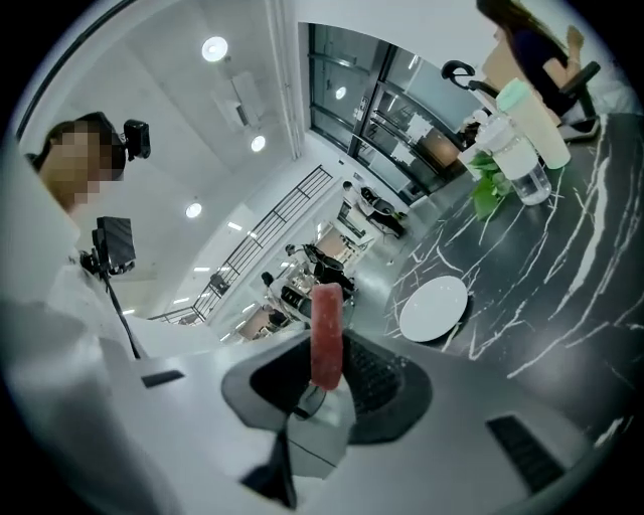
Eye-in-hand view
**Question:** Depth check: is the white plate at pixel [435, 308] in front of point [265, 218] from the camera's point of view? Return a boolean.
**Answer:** true

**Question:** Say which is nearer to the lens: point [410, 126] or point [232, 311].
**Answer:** point [410, 126]

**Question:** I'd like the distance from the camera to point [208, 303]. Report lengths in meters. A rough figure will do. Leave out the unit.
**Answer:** 4.7

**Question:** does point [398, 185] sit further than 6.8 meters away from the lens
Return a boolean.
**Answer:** false

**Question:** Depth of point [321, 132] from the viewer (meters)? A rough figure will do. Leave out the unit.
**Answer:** 4.2

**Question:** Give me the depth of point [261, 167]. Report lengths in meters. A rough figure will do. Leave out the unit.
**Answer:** 4.7

